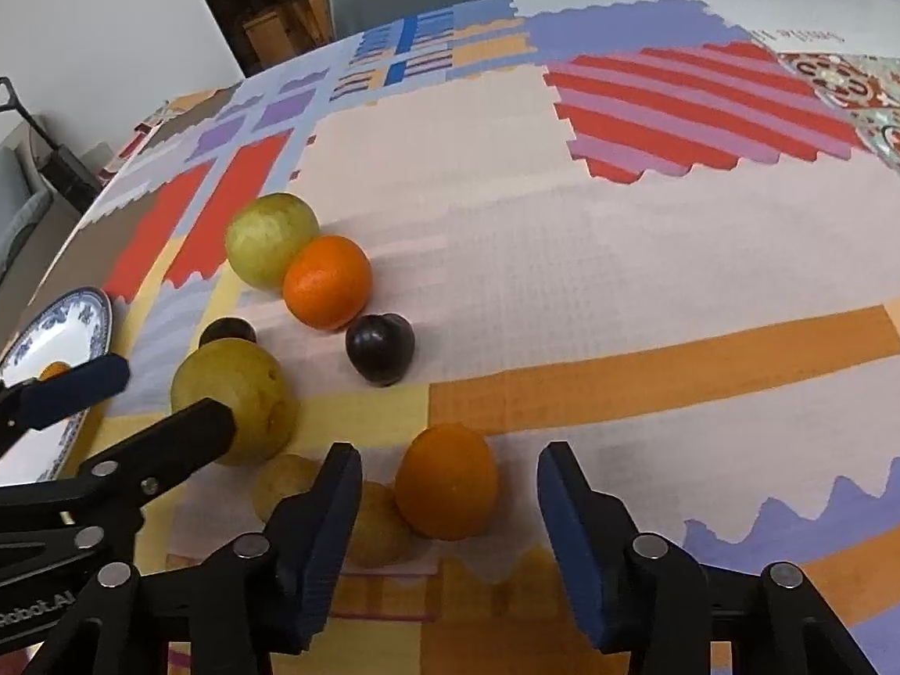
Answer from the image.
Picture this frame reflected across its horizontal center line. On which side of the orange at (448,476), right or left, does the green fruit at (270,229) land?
left

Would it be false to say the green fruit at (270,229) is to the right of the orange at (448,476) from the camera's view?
yes

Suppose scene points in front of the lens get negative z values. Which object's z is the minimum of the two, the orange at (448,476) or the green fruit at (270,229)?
the green fruit

